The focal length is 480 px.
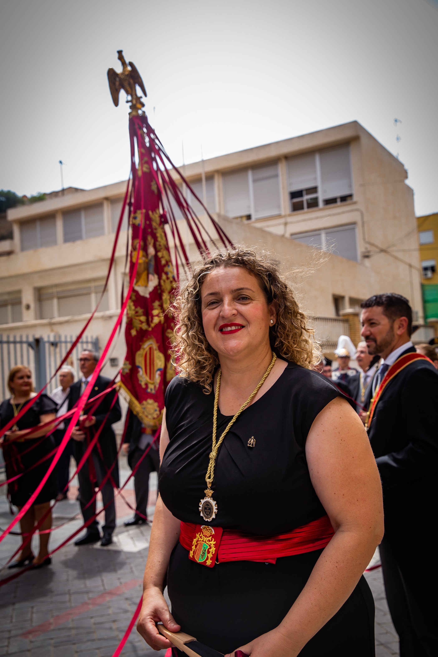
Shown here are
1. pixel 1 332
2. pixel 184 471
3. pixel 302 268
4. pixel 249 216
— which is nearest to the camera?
pixel 184 471

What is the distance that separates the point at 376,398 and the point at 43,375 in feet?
26.9

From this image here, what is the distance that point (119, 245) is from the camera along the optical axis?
53.7 ft

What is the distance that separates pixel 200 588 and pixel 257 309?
0.97m

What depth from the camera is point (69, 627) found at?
11.2 ft

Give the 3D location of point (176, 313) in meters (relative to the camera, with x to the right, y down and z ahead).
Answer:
(-0.21, -0.07, 2.31)

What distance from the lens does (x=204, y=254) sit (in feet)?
7.27

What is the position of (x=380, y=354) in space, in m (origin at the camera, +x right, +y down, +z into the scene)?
(1.01, 0.16, 2.99)

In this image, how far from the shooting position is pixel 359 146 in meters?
17.5

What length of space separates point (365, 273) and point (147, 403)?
1614cm

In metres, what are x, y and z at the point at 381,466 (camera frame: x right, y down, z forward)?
(0.83, 0.70, 2.43)

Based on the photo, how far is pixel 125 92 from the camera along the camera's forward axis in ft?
10.7

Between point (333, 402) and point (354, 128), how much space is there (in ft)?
59.2

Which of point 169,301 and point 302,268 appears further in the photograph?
point 169,301

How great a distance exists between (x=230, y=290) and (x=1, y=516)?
5.94 m

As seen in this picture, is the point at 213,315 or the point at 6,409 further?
the point at 6,409

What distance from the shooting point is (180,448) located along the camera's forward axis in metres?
1.72

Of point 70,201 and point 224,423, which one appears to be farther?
point 70,201

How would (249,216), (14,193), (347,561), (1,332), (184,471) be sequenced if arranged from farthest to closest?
(249,216)
(1,332)
(14,193)
(184,471)
(347,561)

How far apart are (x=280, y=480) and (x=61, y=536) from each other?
16.7ft

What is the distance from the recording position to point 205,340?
200 centimetres

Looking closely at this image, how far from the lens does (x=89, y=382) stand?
2.71m

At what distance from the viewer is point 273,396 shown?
1.62 m
